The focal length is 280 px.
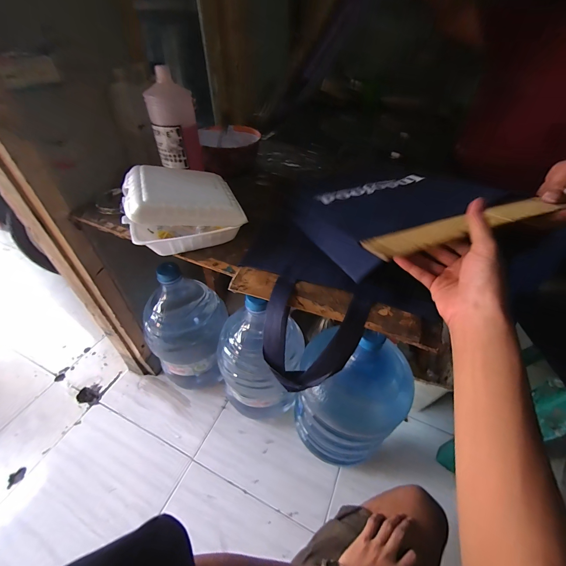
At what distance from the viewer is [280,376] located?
38.6cm

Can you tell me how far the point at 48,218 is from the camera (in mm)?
558

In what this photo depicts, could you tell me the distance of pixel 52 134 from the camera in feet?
1.657

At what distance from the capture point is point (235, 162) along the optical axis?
67.9cm

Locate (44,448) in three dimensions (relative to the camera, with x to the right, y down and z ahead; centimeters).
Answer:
(-73.5, 51.0, 84.8)

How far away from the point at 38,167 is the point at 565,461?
58.97 inches

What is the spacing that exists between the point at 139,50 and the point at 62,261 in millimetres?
487

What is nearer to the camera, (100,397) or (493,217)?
(493,217)

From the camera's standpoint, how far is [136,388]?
3.216ft

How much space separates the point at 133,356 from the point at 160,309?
27.9 centimetres

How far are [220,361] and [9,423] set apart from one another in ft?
2.535

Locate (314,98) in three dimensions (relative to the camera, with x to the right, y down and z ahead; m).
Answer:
(0.142, -0.833, 1.244)

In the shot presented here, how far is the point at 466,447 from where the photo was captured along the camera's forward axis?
256mm

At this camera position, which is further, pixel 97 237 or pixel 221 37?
pixel 221 37

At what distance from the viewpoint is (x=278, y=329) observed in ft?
1.250

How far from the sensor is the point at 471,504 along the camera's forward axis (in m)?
0.244

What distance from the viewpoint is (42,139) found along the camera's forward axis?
496 mm

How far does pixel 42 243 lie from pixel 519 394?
85.4cm

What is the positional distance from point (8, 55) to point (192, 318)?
24.65 inches

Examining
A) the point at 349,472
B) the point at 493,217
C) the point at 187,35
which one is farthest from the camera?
the point at 187,35

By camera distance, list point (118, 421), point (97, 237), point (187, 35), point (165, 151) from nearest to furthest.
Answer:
point (165, 151), point (97, 237), point (118, 421), point (187, 35)

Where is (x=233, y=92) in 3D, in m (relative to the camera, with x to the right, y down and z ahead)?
(-0.187, -0.725, 1.049)

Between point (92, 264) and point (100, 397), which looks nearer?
point (92, 264)
